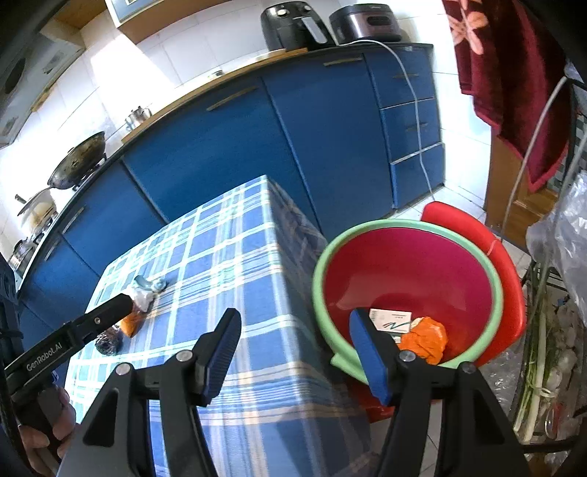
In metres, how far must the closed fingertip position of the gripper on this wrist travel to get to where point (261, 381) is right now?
0.083

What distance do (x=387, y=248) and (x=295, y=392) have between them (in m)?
0.275

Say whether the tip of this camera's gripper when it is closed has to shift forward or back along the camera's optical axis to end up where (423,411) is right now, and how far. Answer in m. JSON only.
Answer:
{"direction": "back", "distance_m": 0.083}

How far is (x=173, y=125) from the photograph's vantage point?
47.9 cm

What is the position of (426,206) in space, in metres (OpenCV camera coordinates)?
(0.235, -0.085, 0.344)

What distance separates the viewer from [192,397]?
6.1 centimetres

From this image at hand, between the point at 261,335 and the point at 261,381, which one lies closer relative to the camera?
the point at 261,381

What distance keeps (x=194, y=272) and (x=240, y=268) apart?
8.6 centimetres

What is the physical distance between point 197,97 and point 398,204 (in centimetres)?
92.8

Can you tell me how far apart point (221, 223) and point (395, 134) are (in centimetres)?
77.9

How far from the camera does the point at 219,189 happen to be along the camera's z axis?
25.42 inches

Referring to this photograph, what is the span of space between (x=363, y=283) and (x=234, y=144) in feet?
1.688

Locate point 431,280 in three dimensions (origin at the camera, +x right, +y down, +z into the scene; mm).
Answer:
(240, 45, 341)

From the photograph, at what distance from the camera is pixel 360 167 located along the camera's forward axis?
78.3 centimetres

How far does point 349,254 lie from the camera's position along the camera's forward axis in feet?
1.074

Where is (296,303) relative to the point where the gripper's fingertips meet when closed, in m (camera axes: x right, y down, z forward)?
(0.001, 0.014, 0.099)

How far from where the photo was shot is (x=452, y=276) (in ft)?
0.972

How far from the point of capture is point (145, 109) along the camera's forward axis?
65.3cm

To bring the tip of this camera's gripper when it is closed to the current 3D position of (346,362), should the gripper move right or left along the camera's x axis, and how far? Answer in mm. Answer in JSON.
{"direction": "right", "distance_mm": 53}

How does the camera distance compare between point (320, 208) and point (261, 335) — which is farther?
point (320, 208)

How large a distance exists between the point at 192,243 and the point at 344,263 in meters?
0.253

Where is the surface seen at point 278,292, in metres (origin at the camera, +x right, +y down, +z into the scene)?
(-0.016, 0.038, 0.224)

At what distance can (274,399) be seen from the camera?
15.1 cm

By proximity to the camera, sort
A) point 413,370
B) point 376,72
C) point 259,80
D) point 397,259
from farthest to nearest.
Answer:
point 376,72, point 259,80, point 397,259, point 413,370

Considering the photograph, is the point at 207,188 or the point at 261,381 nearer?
the point at 261,381

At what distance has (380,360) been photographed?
74mm

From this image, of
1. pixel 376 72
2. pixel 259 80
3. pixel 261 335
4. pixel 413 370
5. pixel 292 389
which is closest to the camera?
pixel 413 370
